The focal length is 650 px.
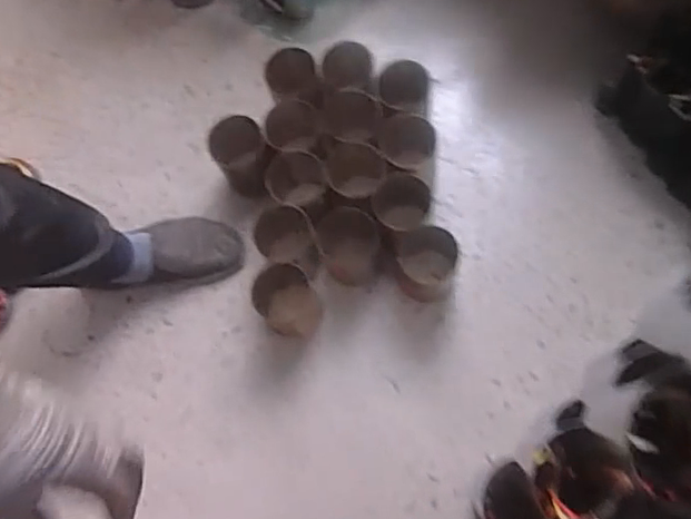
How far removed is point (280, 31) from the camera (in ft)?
4.035

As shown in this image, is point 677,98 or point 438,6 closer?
point 677,98

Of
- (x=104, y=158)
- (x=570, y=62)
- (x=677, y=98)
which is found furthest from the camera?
(x=104, y=158)

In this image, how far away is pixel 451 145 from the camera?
1.145m

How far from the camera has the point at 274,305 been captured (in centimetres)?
97.8

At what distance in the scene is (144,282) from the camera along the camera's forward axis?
1.102 m

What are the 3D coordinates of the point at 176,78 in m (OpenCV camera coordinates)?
(-0.314, -0.337, 1.226)

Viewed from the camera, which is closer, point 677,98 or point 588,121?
point 677,98

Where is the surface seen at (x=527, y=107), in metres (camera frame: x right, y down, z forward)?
(0.323, -0.269, 1.125)

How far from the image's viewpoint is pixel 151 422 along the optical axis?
1.056m

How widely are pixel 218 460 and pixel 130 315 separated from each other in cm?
28.4

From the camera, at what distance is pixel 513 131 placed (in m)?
1.126

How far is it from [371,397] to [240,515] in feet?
0.894

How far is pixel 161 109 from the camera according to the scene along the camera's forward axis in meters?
1.216

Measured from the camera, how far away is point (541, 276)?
107.0cm

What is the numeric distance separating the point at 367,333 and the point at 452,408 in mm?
180

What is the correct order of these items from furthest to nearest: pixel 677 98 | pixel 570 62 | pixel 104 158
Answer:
pixel 104 158
pixel 570 62
pixel 677 98

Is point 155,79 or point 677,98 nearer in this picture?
point 677,98

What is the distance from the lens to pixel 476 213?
1.101 metres

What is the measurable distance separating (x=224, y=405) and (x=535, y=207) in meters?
0.618

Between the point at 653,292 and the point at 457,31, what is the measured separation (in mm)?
584

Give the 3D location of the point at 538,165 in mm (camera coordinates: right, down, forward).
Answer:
(337, -164, 1109)

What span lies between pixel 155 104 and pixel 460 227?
2.000ft
